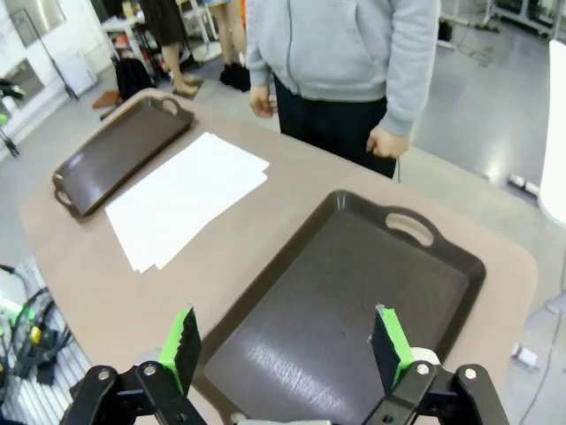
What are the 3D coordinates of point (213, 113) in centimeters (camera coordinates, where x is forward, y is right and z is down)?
(78.3, -18.5, -28.1)

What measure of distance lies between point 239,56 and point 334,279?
8.135 feet

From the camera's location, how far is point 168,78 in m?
2.909

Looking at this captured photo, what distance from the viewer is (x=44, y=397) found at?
0.541 metres

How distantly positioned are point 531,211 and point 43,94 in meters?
5.101

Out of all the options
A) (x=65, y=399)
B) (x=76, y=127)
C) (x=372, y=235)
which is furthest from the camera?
(x=76, y=127)

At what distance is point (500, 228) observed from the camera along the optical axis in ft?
4.687

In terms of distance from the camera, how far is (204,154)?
2.272 feet

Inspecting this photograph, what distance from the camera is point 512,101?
202.3 centimetres

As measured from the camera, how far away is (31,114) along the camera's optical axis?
9.984 feet

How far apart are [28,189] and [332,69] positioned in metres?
3.116

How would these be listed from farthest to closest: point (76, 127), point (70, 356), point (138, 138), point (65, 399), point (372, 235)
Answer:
point (76, 127)
point (138, 138)
point (70, 356)
point (65, 399)
point (372, 235)

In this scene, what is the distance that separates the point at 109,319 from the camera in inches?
19.42

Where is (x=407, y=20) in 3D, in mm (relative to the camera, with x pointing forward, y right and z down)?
(490, 232, -382)

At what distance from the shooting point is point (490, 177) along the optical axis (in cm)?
163.3

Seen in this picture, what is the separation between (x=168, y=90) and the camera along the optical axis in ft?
9.048

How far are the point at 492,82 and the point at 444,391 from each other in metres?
3.021

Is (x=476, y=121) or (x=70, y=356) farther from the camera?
(x=476, y=121)

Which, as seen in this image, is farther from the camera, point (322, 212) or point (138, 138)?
point (138, 138)

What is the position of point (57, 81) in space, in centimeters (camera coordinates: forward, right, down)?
(313.6, -299.7, -184.5)

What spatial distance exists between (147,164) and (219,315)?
438 millimetres

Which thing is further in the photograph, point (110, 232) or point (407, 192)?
point (110, 232)

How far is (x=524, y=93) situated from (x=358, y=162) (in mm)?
2438
